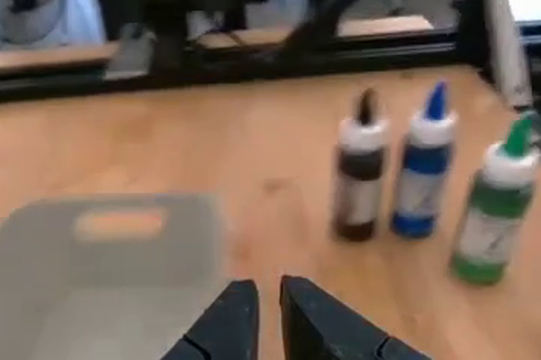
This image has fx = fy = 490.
1. Euclidean distance, fingertips → the green-tipped bottle at 500,193?
[A] 16.6 in
[B] 5.1 in
[C] 9.2 in
[D] 2.8 in
[C]
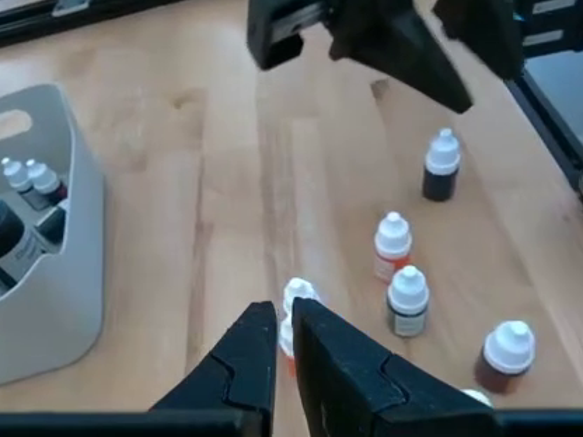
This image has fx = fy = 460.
2. Euclidean distance, fingertips → the small bottle at 408,289?
[A] 3.1 in
[B] 4.7 in
[B]
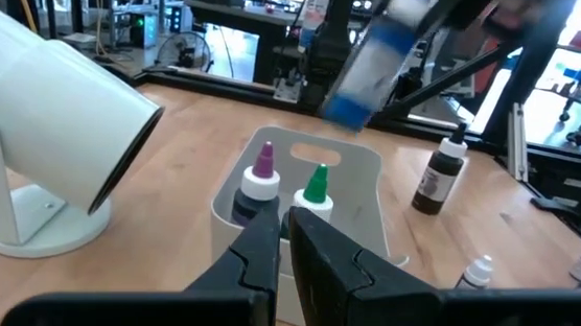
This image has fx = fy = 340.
3. Euclidean distance, fingertips → the grey rectangular plastic tray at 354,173?
[A] 20.6 in
[B] 11.7 in
[B]
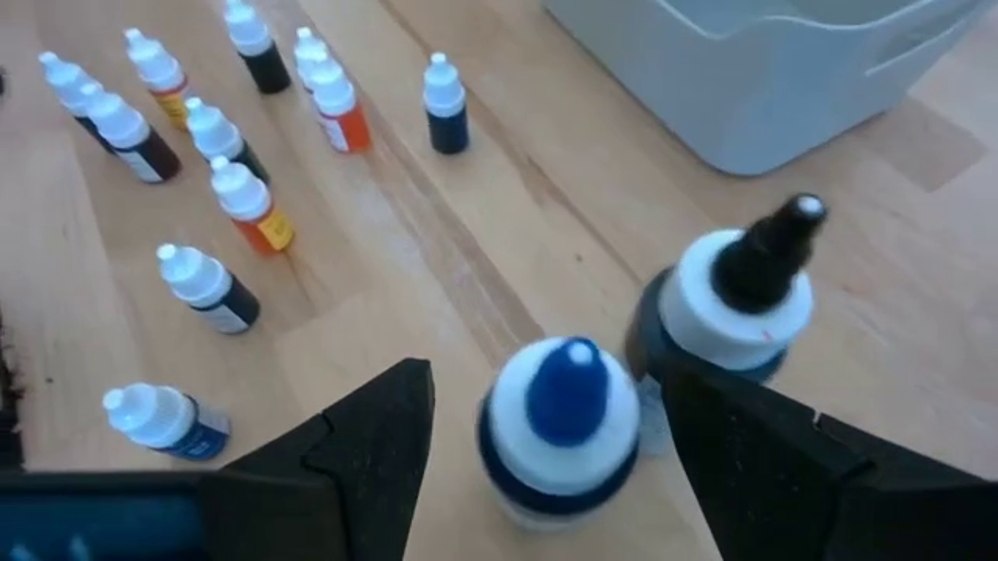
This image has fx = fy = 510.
4. Euclidean distance, fingertips → the blue-capped bottle at 559,418 (inches)?
1.0 in
